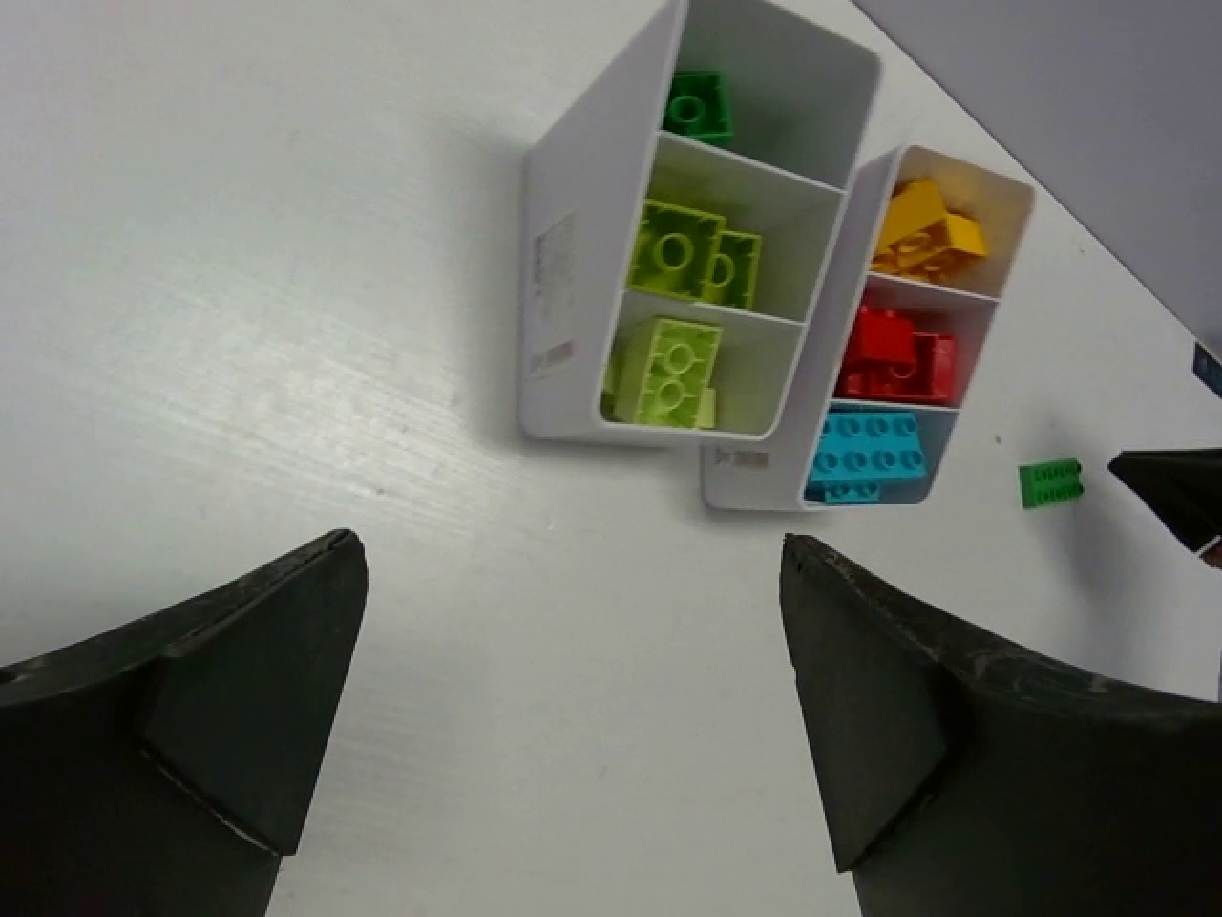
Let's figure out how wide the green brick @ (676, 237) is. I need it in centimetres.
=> About 2.9 cm.
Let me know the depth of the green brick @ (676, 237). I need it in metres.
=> Somewhere near 0.272 m.
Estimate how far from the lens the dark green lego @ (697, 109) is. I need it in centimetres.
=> 29.6 cm.
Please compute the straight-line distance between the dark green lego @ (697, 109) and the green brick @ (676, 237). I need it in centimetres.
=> Around 6.4 cm, point to point.
